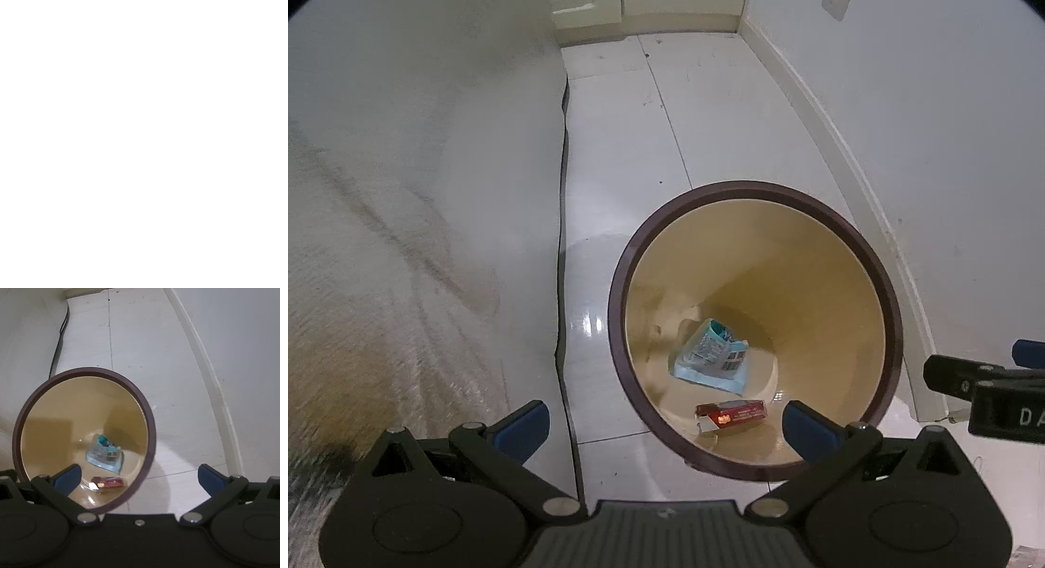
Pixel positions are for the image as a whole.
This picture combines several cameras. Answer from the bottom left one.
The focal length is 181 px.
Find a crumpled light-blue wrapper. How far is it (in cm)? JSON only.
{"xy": [104, 454], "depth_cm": 45.9}
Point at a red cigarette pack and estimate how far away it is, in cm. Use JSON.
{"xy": [109, 483], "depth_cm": 42.7}
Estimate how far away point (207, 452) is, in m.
0.50
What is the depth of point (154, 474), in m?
0.48
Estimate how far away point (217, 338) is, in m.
0.45
